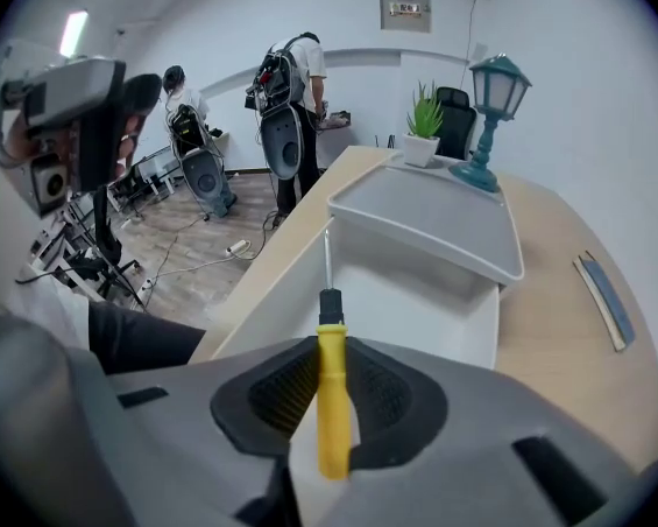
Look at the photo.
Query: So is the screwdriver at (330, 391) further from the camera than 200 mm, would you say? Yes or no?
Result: No.
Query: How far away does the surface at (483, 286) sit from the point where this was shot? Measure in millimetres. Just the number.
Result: 123
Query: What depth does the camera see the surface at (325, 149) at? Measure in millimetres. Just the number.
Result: 2006
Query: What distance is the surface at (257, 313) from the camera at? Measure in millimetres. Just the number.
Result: 129
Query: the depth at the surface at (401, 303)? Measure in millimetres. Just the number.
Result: 175
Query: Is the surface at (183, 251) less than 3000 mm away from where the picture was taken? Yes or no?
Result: Yes.
